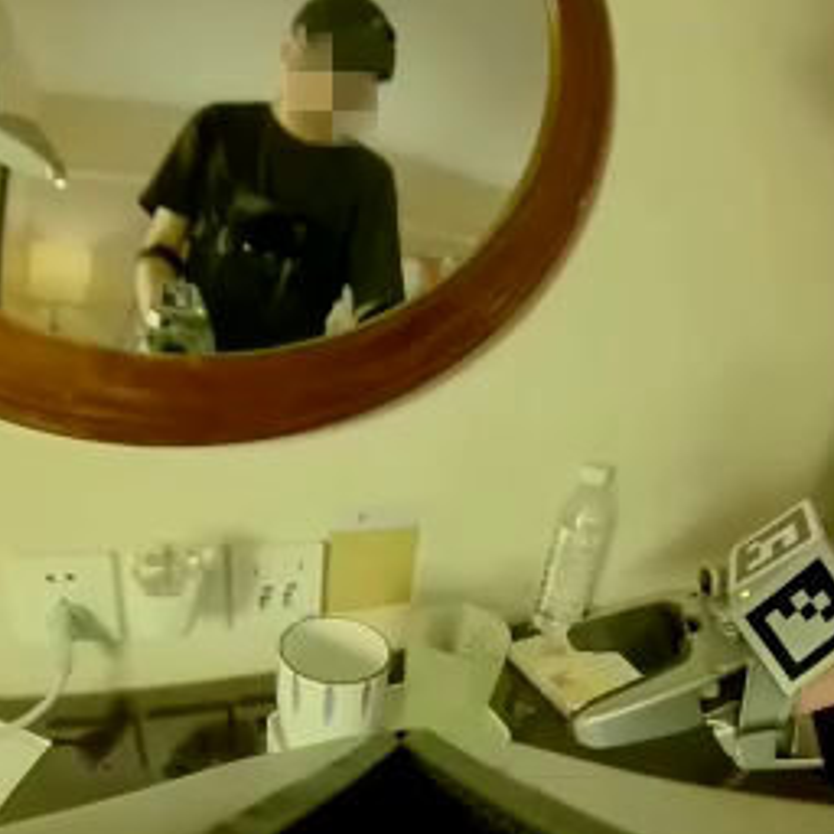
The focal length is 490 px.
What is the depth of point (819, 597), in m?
0.207
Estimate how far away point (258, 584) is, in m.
0.449
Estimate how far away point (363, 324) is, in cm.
40.8
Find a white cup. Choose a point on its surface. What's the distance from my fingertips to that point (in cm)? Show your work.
Where the fingertips would meet: pixel (427, 710), depth ~ 11.0 cm
White cup: pixel (333, 662), depth ~ 34.4 cm
Ahead = object depth - fingertip depth = 34.4 - 11.0 = 23.4 cm
Right of the fingertips ~ -5.1 cm
Down from the fingertips ~ 7.7 cm
Straight-line distance = sqrt(ahead**2 + right**2 + down**2) = sqrt(23.4**2 + (-5.1)**2 + 7.7**2) = 25.2 cm
